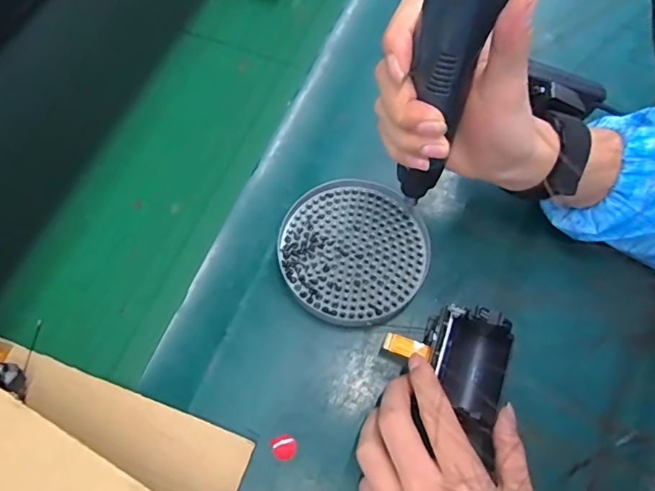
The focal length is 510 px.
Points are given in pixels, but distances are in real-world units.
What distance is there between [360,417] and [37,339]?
246 mm

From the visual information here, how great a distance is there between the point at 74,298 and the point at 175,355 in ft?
0.34

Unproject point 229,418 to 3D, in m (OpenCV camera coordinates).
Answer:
(-0.068, 0.119, 0.353)

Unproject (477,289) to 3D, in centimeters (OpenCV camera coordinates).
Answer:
(11.7, 3.5, 39.6)

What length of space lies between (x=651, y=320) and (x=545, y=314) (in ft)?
0.28

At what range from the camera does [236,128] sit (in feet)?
1.52

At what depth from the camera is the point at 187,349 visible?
1.210 feet

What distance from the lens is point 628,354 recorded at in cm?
38.5

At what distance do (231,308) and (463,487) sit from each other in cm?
19.8

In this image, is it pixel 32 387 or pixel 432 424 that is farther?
pixel 32 387

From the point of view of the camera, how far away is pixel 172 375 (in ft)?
1.18

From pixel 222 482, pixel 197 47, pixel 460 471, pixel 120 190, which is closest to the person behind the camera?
pixel 460 471

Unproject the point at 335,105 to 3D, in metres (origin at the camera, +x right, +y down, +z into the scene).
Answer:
(0.007, -0.128, 0.465)

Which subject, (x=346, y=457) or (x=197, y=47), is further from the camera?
(x=197, y=47)

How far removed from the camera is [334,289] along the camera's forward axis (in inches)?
15.12

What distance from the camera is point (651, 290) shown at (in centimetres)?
40.0

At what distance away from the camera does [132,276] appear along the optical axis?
0.42m

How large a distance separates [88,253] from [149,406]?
145 millimetres

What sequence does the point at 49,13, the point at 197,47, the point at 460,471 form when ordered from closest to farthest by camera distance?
the point at 460,471
the point at 197,47
the point at 49,13

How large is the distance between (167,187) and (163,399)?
0.598 feet

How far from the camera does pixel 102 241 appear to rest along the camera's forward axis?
42.7 centimetres

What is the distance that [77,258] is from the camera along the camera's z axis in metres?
0.42

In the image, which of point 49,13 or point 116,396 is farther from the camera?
point 49,13
